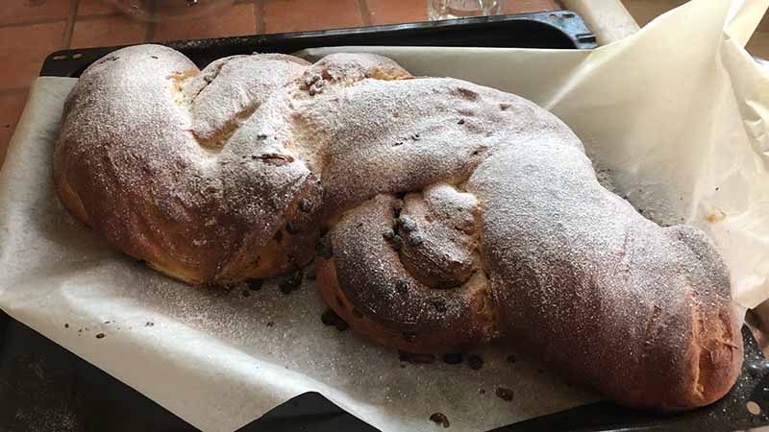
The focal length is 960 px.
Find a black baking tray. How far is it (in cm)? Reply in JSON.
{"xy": [390, 34], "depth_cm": 70.4}
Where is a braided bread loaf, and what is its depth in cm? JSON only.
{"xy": [400, 213], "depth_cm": 54.6}
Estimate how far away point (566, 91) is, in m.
0.660
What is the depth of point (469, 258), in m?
0.530
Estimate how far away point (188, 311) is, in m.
0.564
